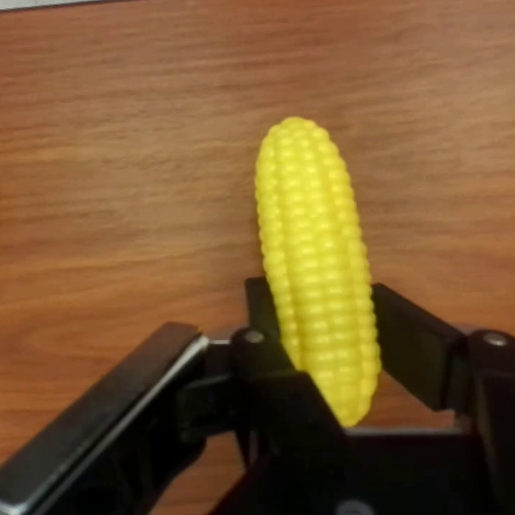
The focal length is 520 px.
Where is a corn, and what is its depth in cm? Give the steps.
Location: (312, 237)
Endpoints: (266, 279), (369, 265)
Size in the image = √((369 − 266)² + (279 − 265)²) = 104 px
True size ≈ 3.1 cm
Distance = focal length × true size ÷ size in the image = 520 × 3.1 ÷ 104 = 15.5 cm
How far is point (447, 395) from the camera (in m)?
0.108
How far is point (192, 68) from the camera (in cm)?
20.3
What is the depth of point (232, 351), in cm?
12.2
